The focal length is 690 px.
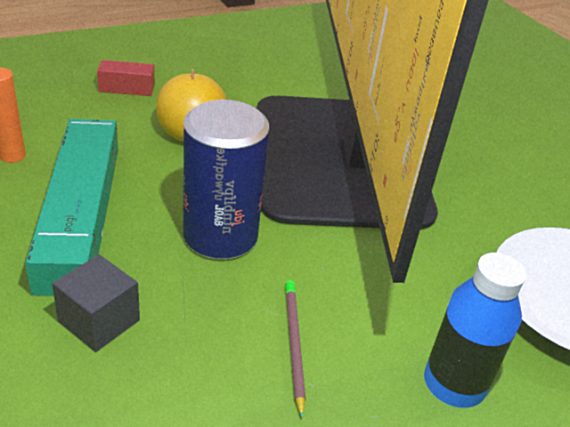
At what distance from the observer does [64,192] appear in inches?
22.74

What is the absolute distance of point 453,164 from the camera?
0.736 metres

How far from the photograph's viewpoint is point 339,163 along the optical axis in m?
0.698

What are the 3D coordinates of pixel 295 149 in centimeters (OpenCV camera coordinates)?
(1.1, -6.6, 71.0)

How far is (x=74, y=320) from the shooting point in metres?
0.495

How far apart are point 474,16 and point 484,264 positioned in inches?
6.46

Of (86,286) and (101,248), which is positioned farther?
(101,248)

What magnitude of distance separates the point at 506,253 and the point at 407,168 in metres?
0.200

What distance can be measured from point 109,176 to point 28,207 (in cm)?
7.7

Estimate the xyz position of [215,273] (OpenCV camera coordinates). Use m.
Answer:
(-0.057, 0.050, 0.573)

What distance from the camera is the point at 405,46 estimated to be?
462 mm

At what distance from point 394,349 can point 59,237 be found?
27.4 cm

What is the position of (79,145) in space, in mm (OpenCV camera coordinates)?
(-189, -63, 632)

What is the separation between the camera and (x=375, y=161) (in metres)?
0.535

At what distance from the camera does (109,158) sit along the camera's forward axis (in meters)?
0.631

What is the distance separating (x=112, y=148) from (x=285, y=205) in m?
0.172

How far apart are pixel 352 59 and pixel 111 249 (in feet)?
0.924

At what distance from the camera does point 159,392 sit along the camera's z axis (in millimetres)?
478

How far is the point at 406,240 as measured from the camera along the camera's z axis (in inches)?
17.52
